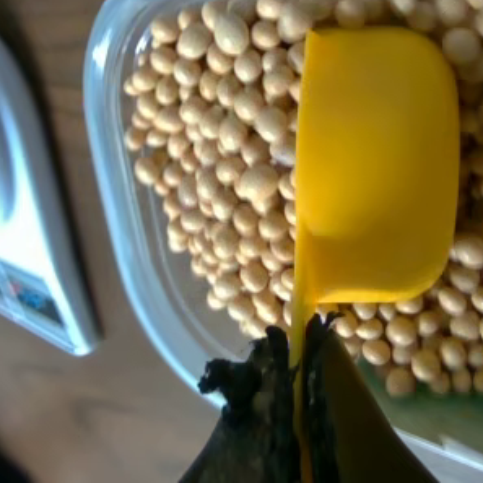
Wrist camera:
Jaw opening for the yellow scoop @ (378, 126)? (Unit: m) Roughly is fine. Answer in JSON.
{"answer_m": 0.03}
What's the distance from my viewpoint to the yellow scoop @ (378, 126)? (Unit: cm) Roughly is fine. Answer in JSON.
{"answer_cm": 10}
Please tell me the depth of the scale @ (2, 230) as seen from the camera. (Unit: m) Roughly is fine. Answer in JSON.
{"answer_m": 0.31}
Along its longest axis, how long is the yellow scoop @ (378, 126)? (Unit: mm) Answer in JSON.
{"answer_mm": 53}
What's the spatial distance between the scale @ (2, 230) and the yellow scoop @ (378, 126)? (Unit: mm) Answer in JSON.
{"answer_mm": 278}
